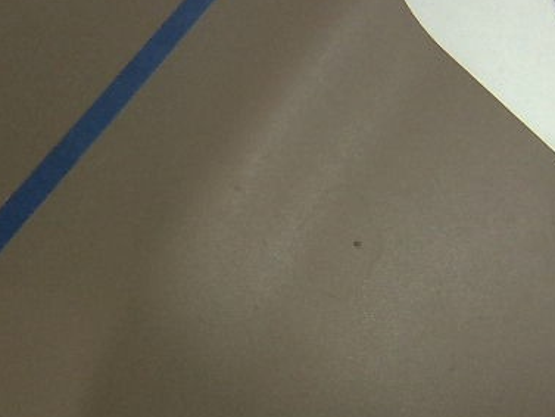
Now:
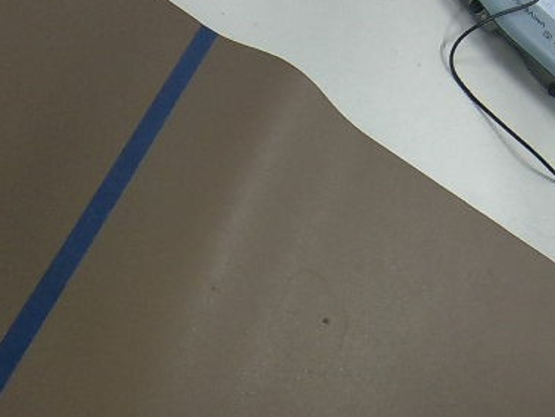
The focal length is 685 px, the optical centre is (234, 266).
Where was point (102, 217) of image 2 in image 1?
[128, 93]
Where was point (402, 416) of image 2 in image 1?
[423, 358]
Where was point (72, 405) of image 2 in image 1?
[66, 286]
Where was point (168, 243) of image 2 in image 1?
[197, 133]
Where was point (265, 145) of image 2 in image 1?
[324, 41]
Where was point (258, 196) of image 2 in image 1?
[305, 97]
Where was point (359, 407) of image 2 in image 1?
[377, 341]
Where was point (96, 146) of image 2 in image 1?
[134, 15]
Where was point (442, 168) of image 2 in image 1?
[527, 107]
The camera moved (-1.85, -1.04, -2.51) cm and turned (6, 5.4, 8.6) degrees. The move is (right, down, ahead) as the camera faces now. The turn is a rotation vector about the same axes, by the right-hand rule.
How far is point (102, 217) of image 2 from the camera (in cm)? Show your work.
In image 1: (128, 93)
Lens distortion: small
With the camera's turn undone = (128, 93) rotated by (-6, -5.4, -8.6) degrees = (44, 187)
Disparity in x = 44 - 102 = -58 px
Pixels from centre = 44 - 234 = -190 px
Depth = (focal length * move right - pixels from centre * move ahead) / disparity = (685 * (-1.85) - (-190) * (-2.51)) / (-58) = (-1267.25 - 476.9) / (-58) = -1744.15 / (-58) = 30.1 cm
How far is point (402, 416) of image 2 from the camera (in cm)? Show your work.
In image 1: (423, 358)
Lens distortion: small
With the camera's turn undone = (423, 358) rotated by (-6, -5.4, -8.6) degrees = (375, 405)
Disparity in x = 375 - 402 = -27 px
Pixels from centre = 375 - 234 = 141 px
Depth = (focal length * move right - pixels from centre * move ahead) / disparity = (685 * (-1.85) - 141 * (-2.51)) / (-27) = (-1267.25 - (-353.91)) / (-27) = -913.34 / (-27) = 33.8 cm
